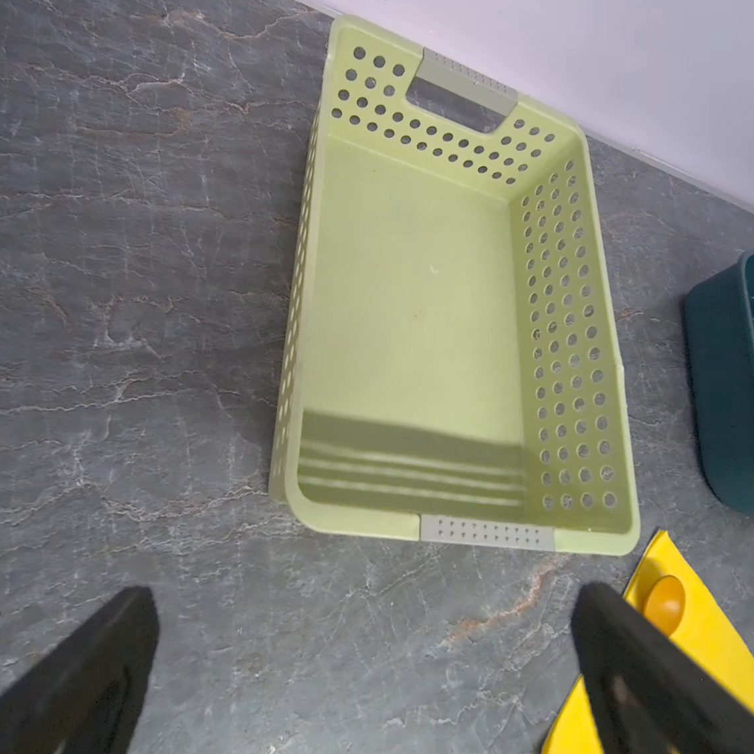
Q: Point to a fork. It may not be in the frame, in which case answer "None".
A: None
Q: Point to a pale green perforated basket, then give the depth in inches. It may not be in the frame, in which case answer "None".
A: column 566, row 312, 13.0 in
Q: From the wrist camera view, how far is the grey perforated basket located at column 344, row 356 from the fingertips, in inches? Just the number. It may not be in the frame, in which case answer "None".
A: None
